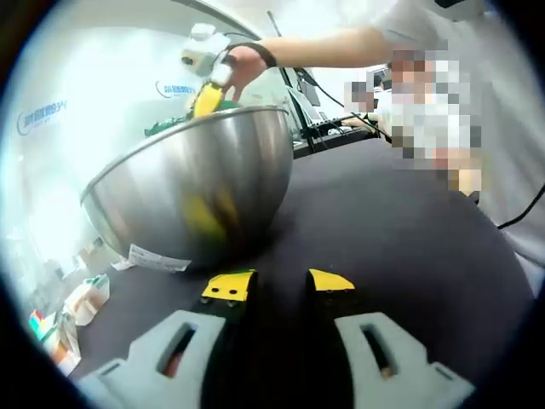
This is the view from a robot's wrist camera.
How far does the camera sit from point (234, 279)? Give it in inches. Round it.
About 4 inches from the camera.
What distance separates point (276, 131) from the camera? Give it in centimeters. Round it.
14 centimeters, roughly.
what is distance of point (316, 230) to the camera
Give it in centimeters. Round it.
Estimated at 20 centimeters.
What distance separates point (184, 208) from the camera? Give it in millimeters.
103 millimeters from the camera.
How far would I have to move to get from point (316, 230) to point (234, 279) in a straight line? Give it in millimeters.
Somewhere around 116 millimeters.
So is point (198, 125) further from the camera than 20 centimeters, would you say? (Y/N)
N
